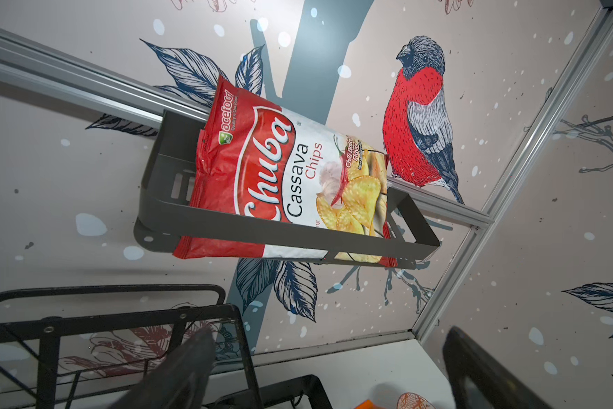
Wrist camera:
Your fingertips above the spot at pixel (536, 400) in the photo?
Yes.
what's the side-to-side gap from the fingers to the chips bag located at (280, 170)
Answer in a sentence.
With respect to the gripper tips, the lateral displacement of the chips bag is 2.0 in to the left.
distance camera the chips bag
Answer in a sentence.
From the viewpoint of this photo, the chips bag is 10.6 in away.
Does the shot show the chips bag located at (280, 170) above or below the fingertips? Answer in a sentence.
In the shot, the chips bag located at (280, 170) is above the fingertips.
